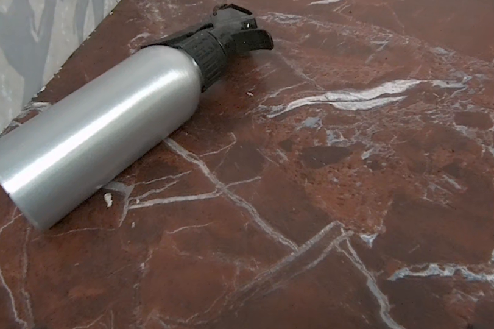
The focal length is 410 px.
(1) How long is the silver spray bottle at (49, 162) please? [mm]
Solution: 173 millimeters
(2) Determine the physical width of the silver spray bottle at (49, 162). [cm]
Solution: 4.6 centimeters
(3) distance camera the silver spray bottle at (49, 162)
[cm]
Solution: 19.7 centimeters
